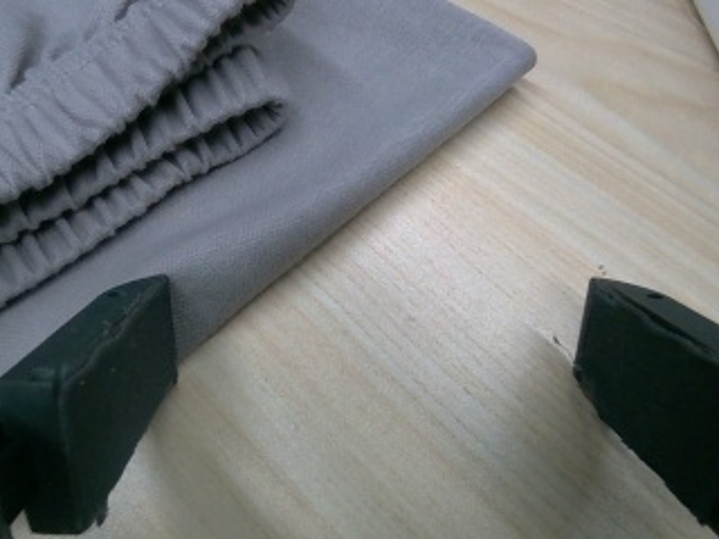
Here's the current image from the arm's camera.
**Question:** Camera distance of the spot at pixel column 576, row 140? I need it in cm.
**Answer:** 13.4 cm.

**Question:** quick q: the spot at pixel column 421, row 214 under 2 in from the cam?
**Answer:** No.

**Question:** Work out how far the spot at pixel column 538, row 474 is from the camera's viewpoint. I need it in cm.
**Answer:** 9.4 cm.

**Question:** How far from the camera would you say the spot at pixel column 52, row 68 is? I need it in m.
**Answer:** 0.107 m.

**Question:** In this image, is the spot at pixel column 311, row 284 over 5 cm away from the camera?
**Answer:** Yes.

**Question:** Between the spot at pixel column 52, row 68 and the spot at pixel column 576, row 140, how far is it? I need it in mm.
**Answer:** 132 mm.

